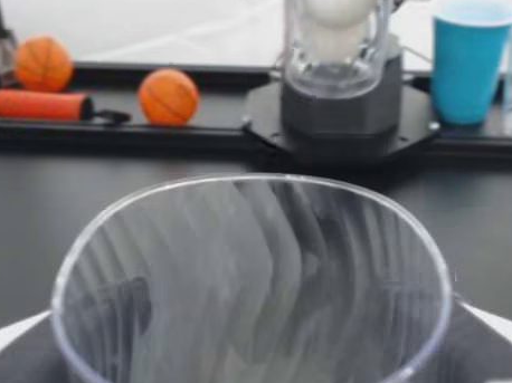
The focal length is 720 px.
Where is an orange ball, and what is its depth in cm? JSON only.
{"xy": [169, 96], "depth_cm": 74.3}
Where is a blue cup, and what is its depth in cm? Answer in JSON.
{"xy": [470, 96], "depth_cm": 75.2}
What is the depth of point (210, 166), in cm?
70.3
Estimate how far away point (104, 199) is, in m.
0.655
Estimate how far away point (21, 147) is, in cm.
73.8
